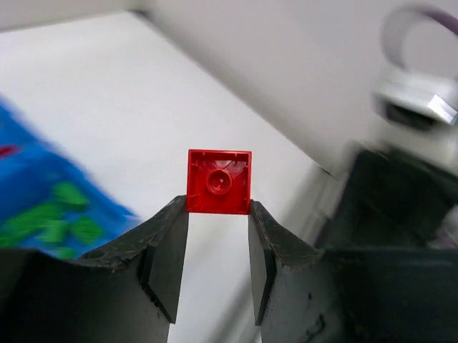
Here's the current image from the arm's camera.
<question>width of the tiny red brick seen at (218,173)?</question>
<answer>The tiny red brick seen at (218,173) is roughly 0.031 m across.</answer>
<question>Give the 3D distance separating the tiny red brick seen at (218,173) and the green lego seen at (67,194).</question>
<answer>As the crow flies, the tiny red brick seen at (218,173) to the green lego seen at (67,194) is 0.367 m.</answer>
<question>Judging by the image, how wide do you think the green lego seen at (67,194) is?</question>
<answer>A grasp on the green lego seen at (67,194) requires a jaw opening of about 0.028 m.</answer>
